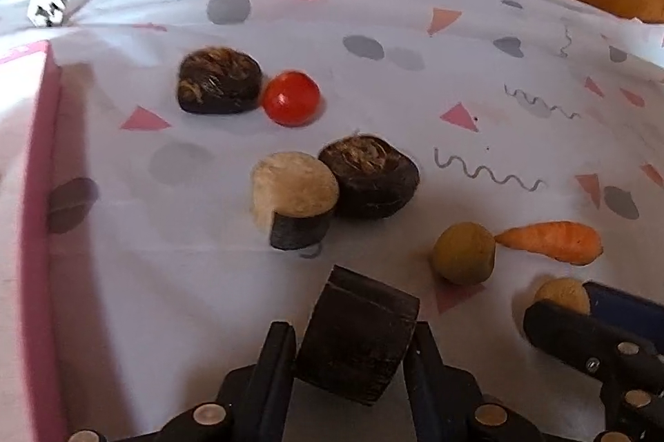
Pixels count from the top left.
To help someone find the cherry tomato at 290,96, should I tell them to look right of the carrot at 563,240 in the image?
no
Starting a slow downward pan at the top of the picture, which would a viewer see before the other: the cherry tomato at 290,96 or the carrot?
the cherry tomato
If the image were mirrored left-to-right, which side would the cherry tomato at 290,96 be on relative to the carrot, left or right?
right
